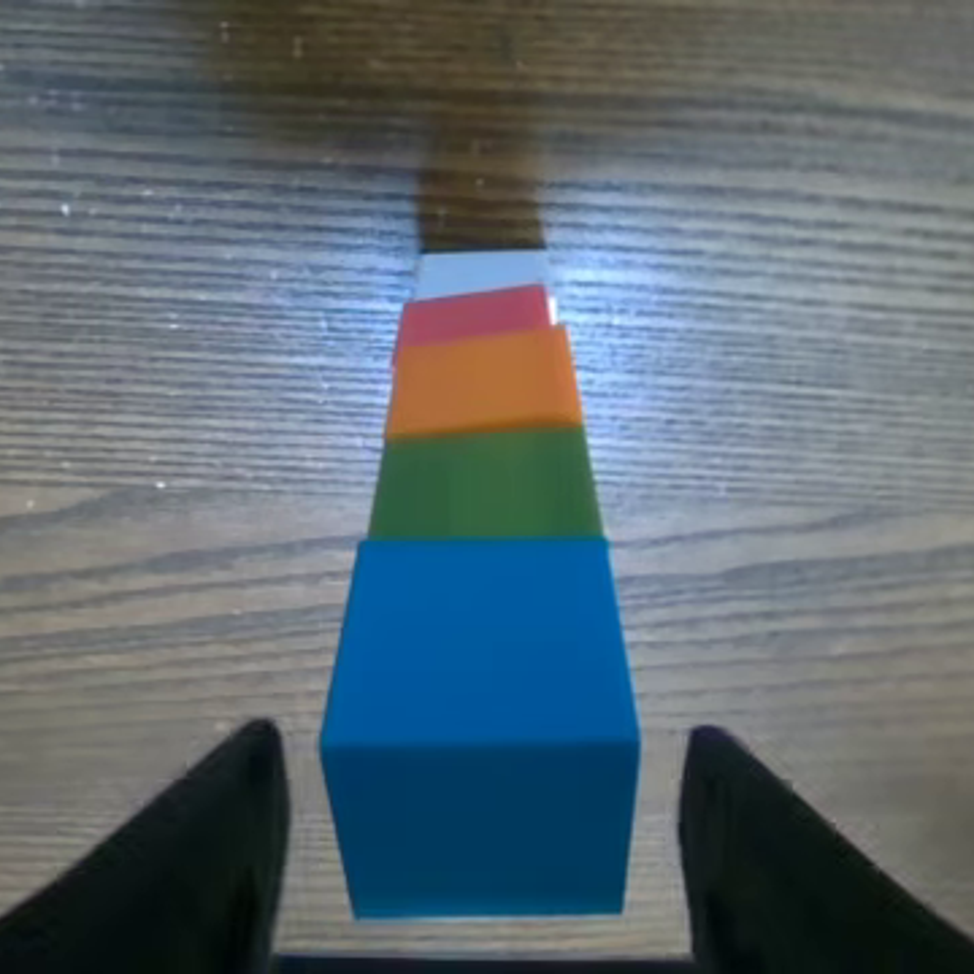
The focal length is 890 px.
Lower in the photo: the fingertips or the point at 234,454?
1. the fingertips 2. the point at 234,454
1. the fingertips
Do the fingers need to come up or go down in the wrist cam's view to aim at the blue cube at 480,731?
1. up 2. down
1. up
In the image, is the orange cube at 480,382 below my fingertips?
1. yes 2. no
2. no
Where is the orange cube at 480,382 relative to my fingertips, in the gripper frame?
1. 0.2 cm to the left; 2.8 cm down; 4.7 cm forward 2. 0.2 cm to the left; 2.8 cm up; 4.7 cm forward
2. 0.2 cm to the left; 2.8 cm up; 4.7 cm forward
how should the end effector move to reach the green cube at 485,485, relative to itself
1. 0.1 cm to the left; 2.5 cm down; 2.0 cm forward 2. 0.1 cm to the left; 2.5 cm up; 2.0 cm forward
2. 0.1 cm to the left; 2.5 cm up; 2.0 cm forward
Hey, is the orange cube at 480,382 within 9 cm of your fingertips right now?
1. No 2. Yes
2. Yes
